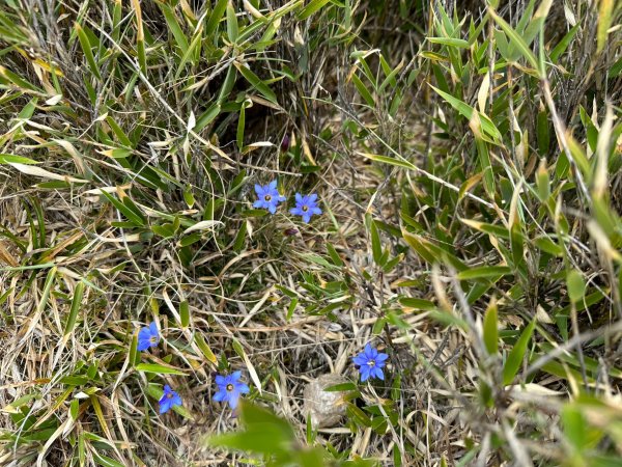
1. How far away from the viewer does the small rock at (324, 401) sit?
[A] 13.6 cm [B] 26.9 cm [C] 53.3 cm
[C]
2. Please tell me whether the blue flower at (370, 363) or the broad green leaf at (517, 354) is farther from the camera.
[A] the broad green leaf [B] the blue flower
[B]
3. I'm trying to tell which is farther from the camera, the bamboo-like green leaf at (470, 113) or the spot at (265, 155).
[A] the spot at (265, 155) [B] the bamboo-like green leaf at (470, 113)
[A]
